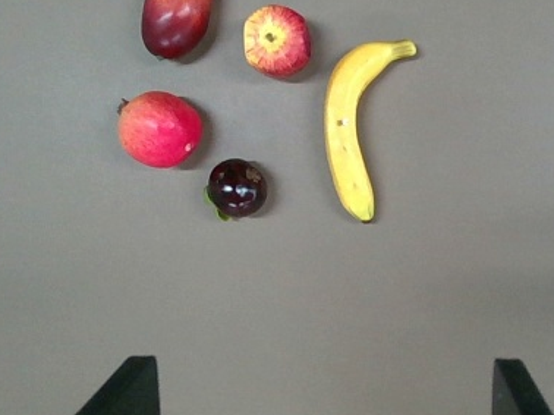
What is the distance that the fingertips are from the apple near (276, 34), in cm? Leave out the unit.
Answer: 43.7
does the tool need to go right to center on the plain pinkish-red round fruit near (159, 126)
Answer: No.
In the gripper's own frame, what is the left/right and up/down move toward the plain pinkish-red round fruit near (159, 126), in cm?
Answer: 18.8 left and 7.3 up
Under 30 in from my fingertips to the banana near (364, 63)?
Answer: Yes.
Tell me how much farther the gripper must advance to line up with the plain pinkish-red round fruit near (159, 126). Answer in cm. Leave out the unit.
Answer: 39.7
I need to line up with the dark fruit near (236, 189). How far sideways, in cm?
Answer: 11.5 left
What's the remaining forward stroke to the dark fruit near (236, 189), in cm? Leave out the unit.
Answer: 40.8
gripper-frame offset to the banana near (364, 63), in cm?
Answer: 1.3 right, 13.6 up and 42.3 forward
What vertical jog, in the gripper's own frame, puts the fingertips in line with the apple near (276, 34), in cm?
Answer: 16.2 up
